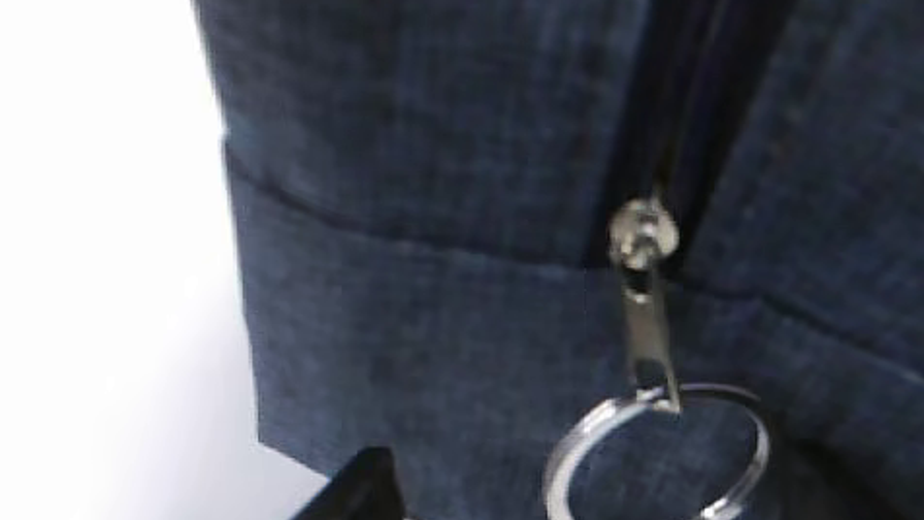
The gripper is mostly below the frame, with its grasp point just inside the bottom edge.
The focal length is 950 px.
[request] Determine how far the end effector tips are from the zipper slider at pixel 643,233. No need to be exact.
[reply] 45mm
